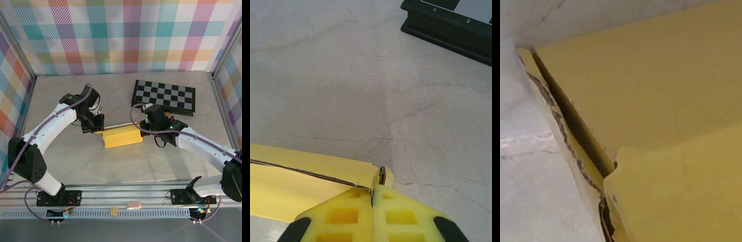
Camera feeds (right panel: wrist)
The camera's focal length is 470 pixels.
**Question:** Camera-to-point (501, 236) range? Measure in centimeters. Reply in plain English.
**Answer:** I'd estimate 25.1 centimetres.

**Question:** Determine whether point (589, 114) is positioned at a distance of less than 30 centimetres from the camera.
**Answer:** Yes

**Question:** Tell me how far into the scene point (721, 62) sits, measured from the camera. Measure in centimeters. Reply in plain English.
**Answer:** Depth: 15.9 centimetres.

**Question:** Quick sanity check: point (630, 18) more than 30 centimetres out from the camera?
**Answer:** No

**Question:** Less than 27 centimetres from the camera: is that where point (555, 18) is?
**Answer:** Yes

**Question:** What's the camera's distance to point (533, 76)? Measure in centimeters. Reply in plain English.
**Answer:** About 19.6 centimetres from the camera.

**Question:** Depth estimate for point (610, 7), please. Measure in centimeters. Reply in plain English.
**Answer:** 21.7 centimetres from the camera.

